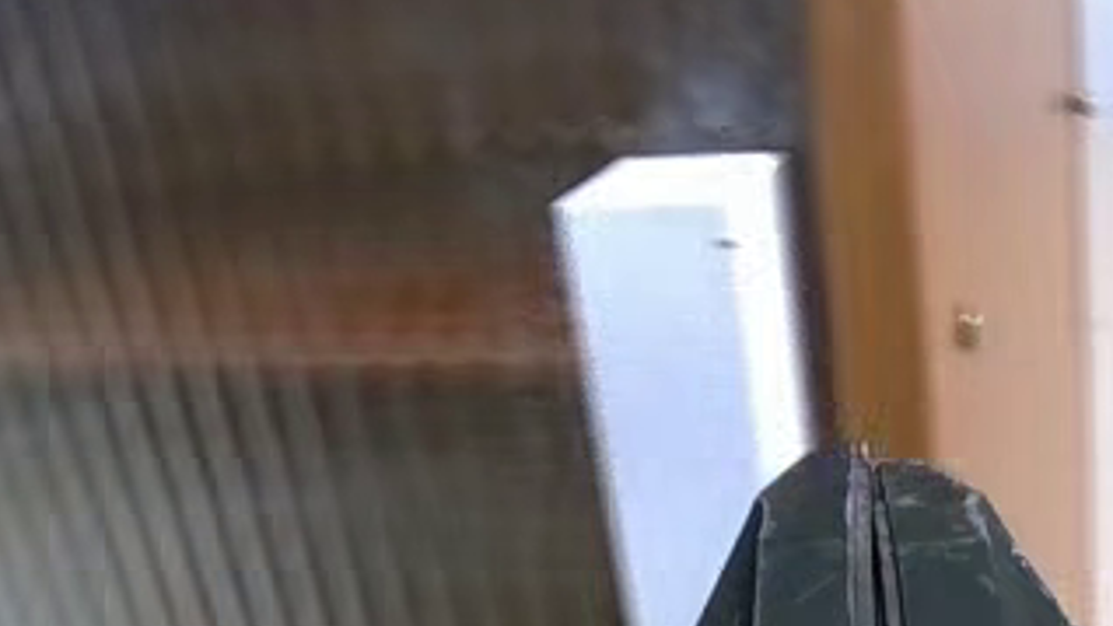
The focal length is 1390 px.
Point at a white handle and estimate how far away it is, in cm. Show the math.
Pixel: (691, 393)
Opposite edges: (588, 423), (811, 401)
Apparent span = sqrt((811 - 588)**2 + (423 - 401)**2) = 224 px
Actual span ~ 2.2 cm
Depth = focal length * actual span / apparent span = 1390 * 2.2 / 224 = 13.7 cm
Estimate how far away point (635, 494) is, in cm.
13.7
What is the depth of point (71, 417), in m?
0.197
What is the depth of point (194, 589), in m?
0.201
